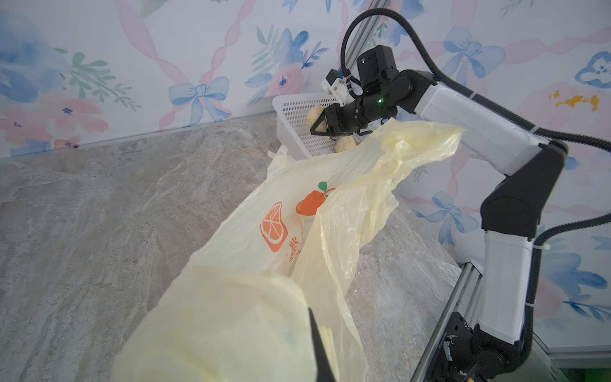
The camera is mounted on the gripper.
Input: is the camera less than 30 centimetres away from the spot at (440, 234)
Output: no
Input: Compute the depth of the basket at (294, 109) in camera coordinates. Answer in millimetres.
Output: ~617 millimetres
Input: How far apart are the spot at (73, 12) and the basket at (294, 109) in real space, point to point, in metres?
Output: ~0.438 metres
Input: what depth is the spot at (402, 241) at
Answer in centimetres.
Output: ~61.7 centimetres
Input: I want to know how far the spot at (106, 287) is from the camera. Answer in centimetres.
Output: ~32.4 centimetres
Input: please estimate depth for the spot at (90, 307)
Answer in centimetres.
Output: ~30.6 centimetres
